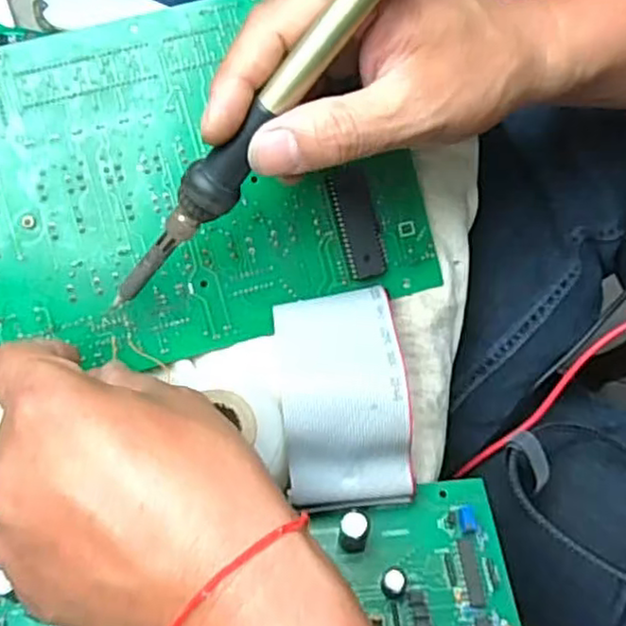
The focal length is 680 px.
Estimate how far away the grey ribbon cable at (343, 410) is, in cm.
29.1
